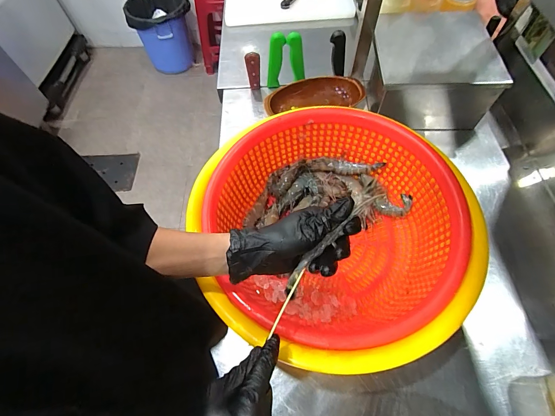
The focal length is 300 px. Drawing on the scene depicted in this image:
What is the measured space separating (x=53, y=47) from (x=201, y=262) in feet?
7.20

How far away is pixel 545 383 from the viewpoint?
17.36 inches

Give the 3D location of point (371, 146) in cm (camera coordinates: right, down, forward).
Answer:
(17.2, -11.3, 55.2)

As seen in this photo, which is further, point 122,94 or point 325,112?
point 122,94

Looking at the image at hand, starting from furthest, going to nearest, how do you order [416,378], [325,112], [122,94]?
[122,94], [325,112], [416,378]

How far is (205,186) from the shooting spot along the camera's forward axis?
0.48 metres

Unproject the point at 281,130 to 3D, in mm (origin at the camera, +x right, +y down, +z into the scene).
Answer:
(7, -138, 533)

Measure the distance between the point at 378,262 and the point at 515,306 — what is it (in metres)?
0.24

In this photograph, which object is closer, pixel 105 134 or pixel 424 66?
pixel 424 66

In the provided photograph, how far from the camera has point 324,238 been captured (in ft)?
1.08

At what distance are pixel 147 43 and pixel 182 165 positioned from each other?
0.77 metres

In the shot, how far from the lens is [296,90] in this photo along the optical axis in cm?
73.1

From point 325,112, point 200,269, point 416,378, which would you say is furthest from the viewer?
point 325,112

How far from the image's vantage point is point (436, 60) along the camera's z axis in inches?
23.90

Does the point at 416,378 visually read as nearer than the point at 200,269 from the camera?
No

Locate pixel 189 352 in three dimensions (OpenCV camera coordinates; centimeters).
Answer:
(-12.1, 19.8, 40.1)

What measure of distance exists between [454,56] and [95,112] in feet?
6.57

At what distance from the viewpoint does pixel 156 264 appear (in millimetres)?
339

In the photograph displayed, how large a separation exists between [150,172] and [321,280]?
63.03 inches

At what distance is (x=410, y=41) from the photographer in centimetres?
66.3

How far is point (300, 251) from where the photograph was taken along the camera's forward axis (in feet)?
1.09

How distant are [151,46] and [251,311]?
1984 mm

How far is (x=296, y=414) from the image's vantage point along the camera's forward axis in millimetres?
428
